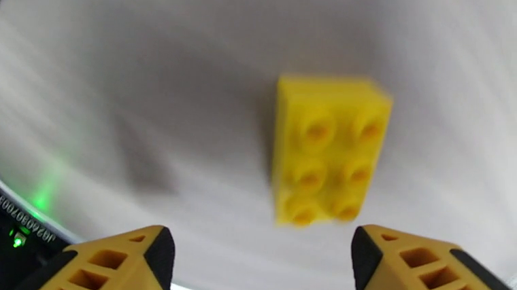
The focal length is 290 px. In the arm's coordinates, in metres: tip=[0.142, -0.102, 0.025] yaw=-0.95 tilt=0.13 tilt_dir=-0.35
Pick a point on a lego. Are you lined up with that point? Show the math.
Lego: pixel (330, 120)
Going straight down, the gripper lands at: (253, 204)
Offset right in the image ≈ 0.019 m
Offset up in the image ≈ 0.047 m
Image right, in the arm's axes = (cos(yaw), sin(yaw)) = (cos(-0.95), sin(-0.95)) = (0.582, -0.813)
Image up, in the arm's axes = (-sin(yaw), cos(yaw)) = (0.813, 0.582)
Move = offset right × image right + offset up × image up = 0.019 × (0.582, -0.813) + 0.047 × (0.813, 0.582) = (0.049, 0.012) m
Target = tip + move = (0.142, -0.102) + (0.049, 0.012) = (0.191, -0.090) m
Length of the move = √(0.049² + 0.012²) = 0.050 m
Lined up (within 0.02 m)? 0.050 ≥ 0.02, so no
